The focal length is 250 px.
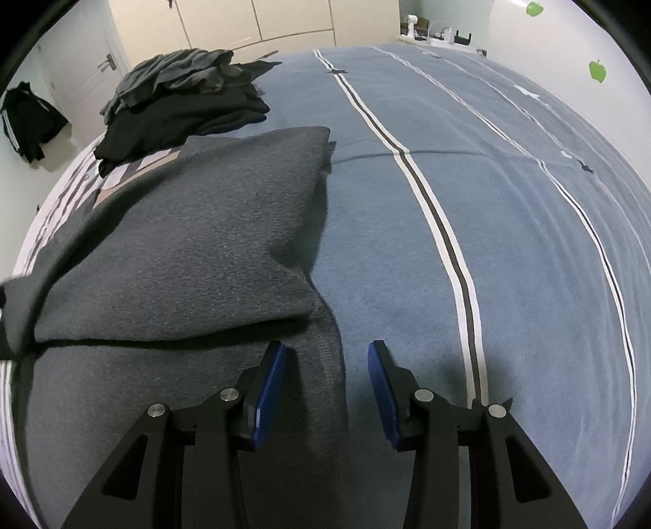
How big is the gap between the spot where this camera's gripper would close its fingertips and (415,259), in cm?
7.4

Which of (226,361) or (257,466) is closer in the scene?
(257,466)

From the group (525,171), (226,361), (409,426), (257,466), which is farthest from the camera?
(525,171)

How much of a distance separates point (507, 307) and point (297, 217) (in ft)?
0.450

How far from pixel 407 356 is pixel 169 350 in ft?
0.428

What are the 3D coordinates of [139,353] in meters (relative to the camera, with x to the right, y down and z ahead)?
(-0.113, 0.042, 0.119)

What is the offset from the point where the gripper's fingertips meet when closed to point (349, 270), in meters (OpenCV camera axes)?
(0.013, -0.044, 0.015)

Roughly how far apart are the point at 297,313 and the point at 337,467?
0.078m

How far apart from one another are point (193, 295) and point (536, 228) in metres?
0.240

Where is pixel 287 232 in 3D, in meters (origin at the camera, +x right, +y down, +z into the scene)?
(-0.021, -0.028, 0.134)

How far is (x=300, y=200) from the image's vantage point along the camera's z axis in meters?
0.147

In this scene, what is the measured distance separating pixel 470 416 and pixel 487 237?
0.126 metres

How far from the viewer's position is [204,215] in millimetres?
140

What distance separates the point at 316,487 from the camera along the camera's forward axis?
0.089 m

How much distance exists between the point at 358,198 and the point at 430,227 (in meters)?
0.055

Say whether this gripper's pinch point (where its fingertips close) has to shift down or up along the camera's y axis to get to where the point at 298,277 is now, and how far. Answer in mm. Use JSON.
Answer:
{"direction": "up", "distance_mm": 40}

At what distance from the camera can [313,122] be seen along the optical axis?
0.846 feet

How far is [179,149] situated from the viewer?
0.265m

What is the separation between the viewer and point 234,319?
0.379ft

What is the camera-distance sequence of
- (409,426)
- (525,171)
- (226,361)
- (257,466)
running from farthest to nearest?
(525,171)
(226,361)
(257,466)
(409,426)

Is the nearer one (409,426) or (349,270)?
(409,426)

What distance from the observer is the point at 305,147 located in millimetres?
174

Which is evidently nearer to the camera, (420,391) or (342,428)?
(420,391)

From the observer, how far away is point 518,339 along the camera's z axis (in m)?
0.115

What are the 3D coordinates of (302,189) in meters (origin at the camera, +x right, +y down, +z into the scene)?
(-0.014, -0.059, 0.151)

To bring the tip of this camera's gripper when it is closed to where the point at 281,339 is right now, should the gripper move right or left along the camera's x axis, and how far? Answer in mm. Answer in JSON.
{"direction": "left", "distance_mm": 23}

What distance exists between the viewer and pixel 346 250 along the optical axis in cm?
15.2
